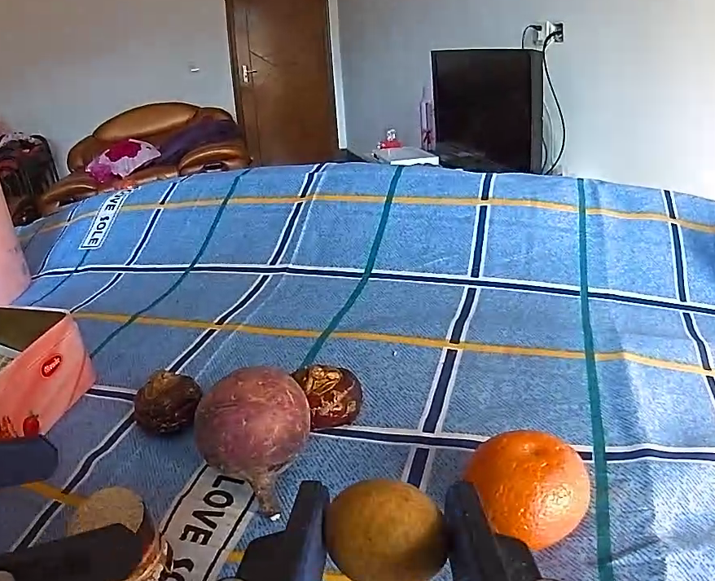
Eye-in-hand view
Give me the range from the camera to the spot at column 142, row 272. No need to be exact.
17 inches
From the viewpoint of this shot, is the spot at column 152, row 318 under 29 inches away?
Yes
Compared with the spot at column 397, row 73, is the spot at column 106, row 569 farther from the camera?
No
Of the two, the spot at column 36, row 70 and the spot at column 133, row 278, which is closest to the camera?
The spot at column 133, row 278
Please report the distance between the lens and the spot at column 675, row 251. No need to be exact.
13 inches
